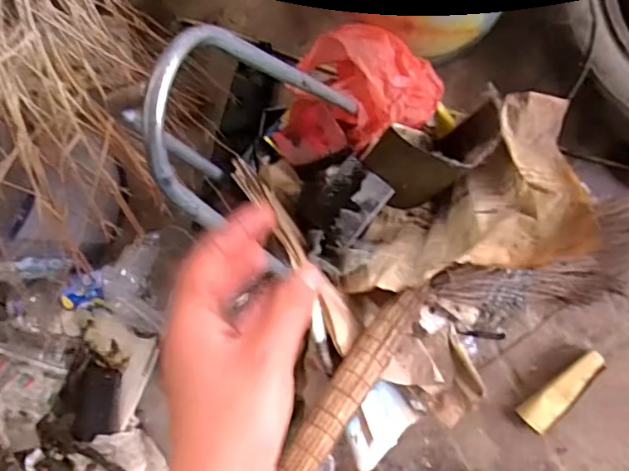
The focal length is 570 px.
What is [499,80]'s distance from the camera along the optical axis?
2.718 ft

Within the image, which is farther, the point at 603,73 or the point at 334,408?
the point at 603,73

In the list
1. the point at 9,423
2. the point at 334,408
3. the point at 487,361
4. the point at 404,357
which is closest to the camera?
the point at 334,408

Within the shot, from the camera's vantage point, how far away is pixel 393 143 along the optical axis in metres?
0.646

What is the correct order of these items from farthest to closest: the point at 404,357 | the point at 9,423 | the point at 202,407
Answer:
the point at 9,423, the point at 404,357, the point at 202,407

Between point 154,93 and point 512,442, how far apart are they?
2.358ft

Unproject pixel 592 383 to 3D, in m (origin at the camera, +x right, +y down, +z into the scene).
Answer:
(0.394, 0.209, 0.803)

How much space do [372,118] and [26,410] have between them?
713mm

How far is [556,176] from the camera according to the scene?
651mm

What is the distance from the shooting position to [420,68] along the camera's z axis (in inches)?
26.92

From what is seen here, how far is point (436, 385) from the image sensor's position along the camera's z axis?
73.1 centimetres

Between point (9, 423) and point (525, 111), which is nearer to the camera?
point (525, 111)

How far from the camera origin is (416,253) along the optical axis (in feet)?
2.316

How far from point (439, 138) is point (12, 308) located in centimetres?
71.2

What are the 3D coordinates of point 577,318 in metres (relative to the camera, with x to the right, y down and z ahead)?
(0.374, 0.119, 0.810)

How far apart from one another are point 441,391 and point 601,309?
0.880 ft

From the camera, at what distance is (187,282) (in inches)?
10.94

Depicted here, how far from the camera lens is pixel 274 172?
783 millimetres

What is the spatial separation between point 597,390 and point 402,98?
506 mm

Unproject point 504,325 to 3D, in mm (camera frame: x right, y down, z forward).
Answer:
(268, 127, 805)

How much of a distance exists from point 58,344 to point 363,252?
55.6 centimetres

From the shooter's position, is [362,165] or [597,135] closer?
[362,165]

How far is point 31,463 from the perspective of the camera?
91.7 centimetres
